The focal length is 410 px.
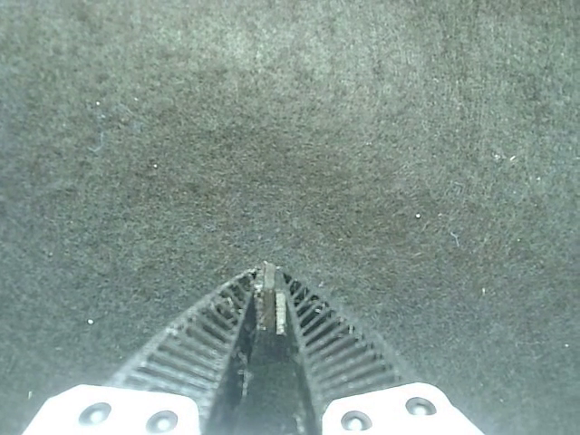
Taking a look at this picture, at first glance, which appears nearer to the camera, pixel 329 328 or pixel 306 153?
pixel 329 328

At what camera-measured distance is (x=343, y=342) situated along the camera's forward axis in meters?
0.10

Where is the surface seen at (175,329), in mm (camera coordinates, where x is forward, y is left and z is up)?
(100, 31, -27)

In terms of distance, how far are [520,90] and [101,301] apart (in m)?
0.17

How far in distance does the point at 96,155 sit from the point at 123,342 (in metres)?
0.07

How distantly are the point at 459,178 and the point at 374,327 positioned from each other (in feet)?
0.20

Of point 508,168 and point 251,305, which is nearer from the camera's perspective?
point 251,305

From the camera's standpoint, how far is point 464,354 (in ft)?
0.47

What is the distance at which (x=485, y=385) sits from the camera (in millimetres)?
143

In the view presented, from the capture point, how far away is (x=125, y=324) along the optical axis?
0.462 ft

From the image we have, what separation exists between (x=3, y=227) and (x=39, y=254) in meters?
0.02

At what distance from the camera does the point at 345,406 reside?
2.99 inches

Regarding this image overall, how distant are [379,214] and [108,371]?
0.355ft

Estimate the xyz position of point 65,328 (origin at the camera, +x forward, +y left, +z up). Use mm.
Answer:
(140, 80, -38)

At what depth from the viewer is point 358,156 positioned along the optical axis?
148mm

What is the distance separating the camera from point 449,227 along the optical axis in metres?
0.15

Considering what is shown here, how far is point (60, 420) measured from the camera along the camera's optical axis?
0.07 meters

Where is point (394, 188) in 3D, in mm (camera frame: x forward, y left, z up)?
(148, -34, 11)

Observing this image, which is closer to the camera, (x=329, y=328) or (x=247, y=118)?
(x=329, y=328)

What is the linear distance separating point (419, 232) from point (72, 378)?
0.13m

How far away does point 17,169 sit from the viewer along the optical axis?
14.3 centimetres
